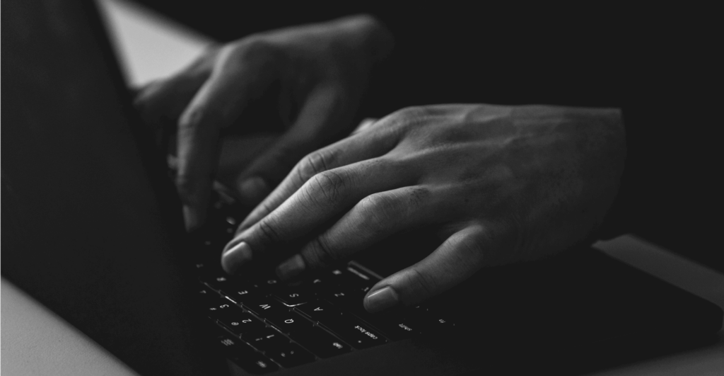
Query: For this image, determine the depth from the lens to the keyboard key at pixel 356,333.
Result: 418 mm
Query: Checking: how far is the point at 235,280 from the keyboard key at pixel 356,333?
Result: 73 mm
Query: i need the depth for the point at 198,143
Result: 587 mm
